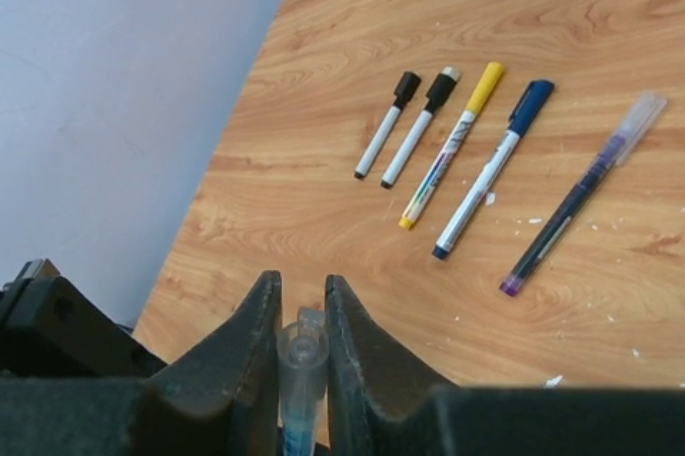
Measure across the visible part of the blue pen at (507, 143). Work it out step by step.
Actual span ≈ 14.0 cm
Edge pixels: (438, 258), (545, 80)
Span in pixels = sqrt((545 - 438)^2 + (258 - 80)^2) = 208 px
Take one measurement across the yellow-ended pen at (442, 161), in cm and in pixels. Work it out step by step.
Actual span ≈ 14.2 cm
Edge pixels: (404, 228), (498, 63)
Span in pixels = sqrt((498 - 404)^2 + (228 - 63)^2) = 190 px
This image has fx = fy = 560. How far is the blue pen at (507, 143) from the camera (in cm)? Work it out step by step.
Depth = focal length * actual span / span in pixels = 560 * 14.0 / 208 = 37.7 cm
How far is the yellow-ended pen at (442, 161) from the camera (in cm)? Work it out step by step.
Depth = focal length * actual span / span in pixels = 560 * 14.2 / 190 = 41.9 cm
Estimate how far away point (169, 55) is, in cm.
79.2
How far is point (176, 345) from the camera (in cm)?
62.7
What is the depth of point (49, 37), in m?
0.702
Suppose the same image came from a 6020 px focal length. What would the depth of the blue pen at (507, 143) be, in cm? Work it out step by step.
Depth = focal length * actual span / span in pixels = 6020 * 14.0 / 208 = 405.2 cm
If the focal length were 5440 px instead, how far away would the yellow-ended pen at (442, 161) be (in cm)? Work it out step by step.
Depth = focal length * actual span / span in pixels = 5440 * 14.2 / 190 = 406.6 cm
